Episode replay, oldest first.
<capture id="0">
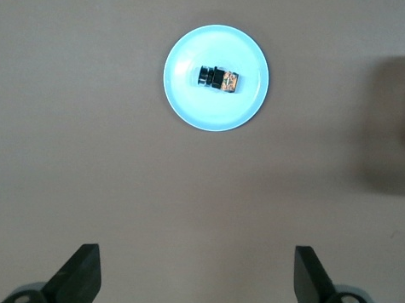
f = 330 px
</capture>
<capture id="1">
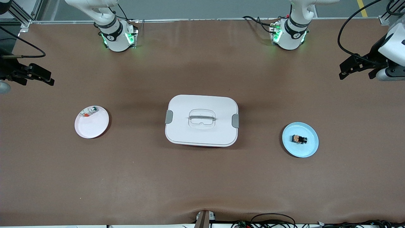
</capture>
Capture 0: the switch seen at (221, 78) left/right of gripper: Right.
